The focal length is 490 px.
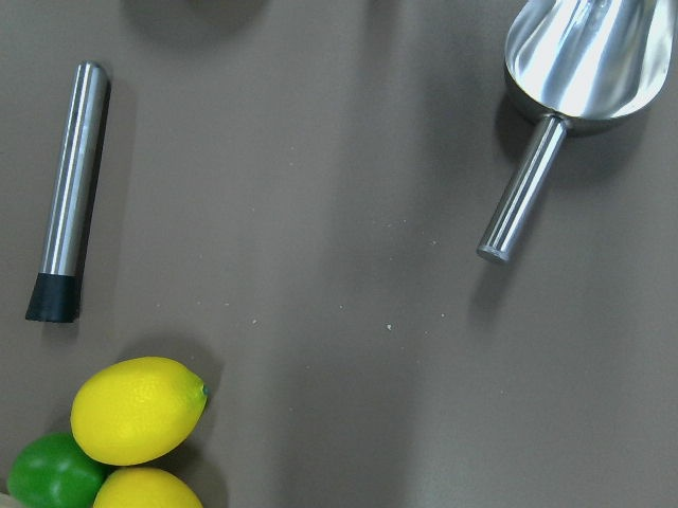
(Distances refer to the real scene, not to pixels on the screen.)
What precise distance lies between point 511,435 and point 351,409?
10.5cm

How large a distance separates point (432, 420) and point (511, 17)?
0.29 m

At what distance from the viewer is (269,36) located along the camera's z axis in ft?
1.25

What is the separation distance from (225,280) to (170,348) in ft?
0.21

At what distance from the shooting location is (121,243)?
0.38m

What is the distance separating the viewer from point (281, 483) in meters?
0.34

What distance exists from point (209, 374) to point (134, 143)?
0.19 m

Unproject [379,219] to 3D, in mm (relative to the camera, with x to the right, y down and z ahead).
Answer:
(28, -23, 348)

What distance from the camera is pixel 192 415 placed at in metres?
0.32

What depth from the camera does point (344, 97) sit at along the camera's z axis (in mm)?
365

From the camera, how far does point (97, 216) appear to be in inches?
15.30

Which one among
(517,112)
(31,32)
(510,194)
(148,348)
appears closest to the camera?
(510,194)

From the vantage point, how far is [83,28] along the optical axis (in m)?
0.41

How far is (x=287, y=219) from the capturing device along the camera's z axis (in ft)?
1.18

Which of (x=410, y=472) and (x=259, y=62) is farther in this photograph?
(x=259, y=62)

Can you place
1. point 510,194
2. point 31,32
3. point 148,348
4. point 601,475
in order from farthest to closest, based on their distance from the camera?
point 31,32 > point 148,348 > point 601,475 > point 510,194

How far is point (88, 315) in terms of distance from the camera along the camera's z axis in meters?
0.38

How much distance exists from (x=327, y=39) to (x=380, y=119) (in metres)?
0.08

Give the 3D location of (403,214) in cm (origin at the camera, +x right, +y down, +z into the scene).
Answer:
(4.4, -2.7, 34.6)

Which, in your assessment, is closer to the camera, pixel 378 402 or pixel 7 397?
pixel 378 402

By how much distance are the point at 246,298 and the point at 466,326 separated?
157 millimetres

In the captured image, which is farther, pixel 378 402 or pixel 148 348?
pixel 148 348

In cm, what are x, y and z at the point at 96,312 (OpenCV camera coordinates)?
(-18.8, 4.7, 37.8)
